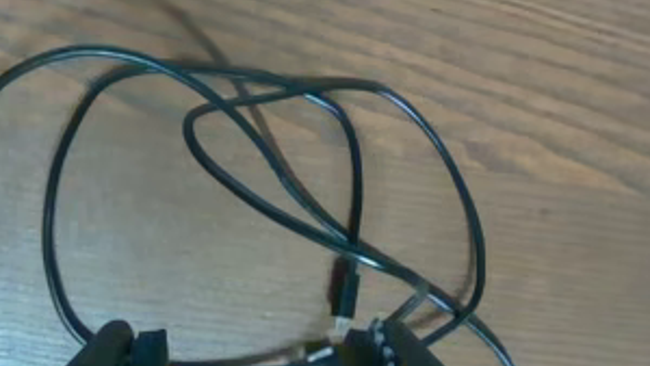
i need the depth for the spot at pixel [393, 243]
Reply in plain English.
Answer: That's 35.5 centimeters.
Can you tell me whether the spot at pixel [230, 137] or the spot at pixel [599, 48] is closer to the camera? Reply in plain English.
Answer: The spot at pixel [230, 137] sits closer.
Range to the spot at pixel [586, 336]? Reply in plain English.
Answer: Approximately 39.1 centimeters.
